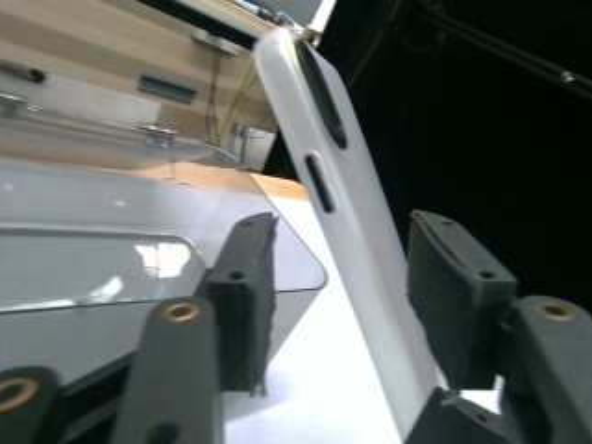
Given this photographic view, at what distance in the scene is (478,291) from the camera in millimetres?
74

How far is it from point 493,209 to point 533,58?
40.8 cm

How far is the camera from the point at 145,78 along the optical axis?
1379 mm

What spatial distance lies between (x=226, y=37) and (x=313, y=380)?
102.6 cm

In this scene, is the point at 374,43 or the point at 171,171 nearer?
the point at 171,171

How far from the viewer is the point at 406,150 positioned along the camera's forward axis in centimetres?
142.5

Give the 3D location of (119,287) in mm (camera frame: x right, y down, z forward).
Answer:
(-132, 49, 299)

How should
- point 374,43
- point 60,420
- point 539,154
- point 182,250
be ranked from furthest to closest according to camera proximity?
point 374,43
point 539,154
point 182,250
point 60,420

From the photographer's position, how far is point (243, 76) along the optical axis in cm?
153.3

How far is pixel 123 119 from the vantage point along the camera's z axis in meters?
1.93

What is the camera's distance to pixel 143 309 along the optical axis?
173 mm

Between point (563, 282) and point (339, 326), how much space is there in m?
0.87

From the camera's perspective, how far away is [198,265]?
364mm

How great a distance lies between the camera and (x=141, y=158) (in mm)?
316

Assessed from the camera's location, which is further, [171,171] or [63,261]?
[171,171]

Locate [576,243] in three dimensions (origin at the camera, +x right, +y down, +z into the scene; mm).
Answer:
(689, 52, 971)

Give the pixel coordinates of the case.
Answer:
(354,230)

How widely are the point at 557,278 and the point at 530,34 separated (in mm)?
626
